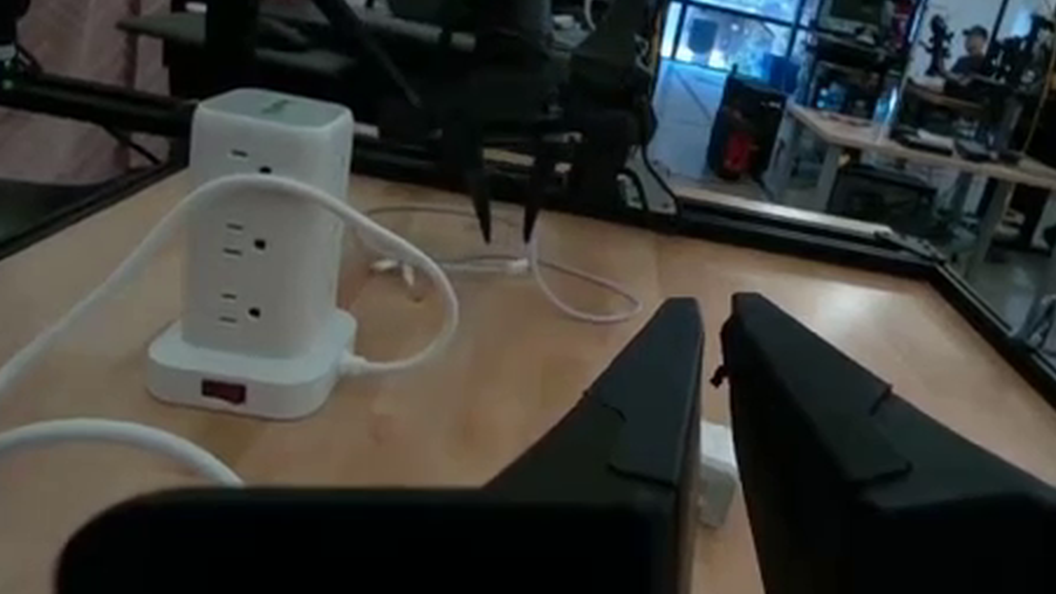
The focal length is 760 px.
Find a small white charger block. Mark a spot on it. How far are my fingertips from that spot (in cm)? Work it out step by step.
Where the fingertips would meet: pixel (711, 319), depth ~ 10.9 cm
Small white charger block: pixel (720, 506), depth ~ 36.7 cm
Forward = object depth - fingertip depth = 36.7 - 10.9 = 25.8 cm
Right of the fingertips ~ 2.9 cm
Down from the fingertips ~ 13.5 cm
Total distance = sqrt(forward**2 + right**2 + down**2) = sqrt(25.8**2 + 2.9**2 + 13.5**2) = 29.3 cm
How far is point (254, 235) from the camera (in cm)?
35.3
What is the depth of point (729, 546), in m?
0.36
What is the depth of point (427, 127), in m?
0.56
